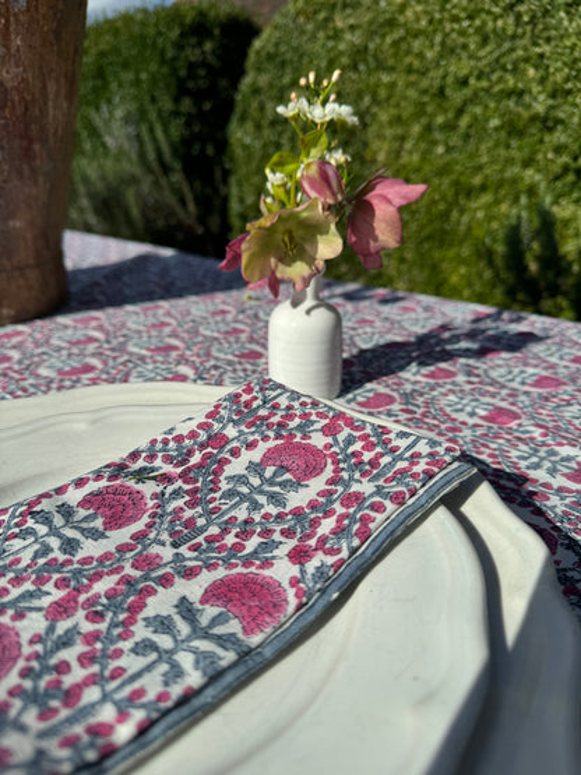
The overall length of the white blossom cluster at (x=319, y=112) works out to 2.2 in.
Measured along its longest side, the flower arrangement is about 6.1 in.
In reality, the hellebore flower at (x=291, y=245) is 2.6 in wide.
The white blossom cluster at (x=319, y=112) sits 25.2 in from the camera.
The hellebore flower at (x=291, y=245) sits 24.1 in from the camera.
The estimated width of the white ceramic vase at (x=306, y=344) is 2.1 in.
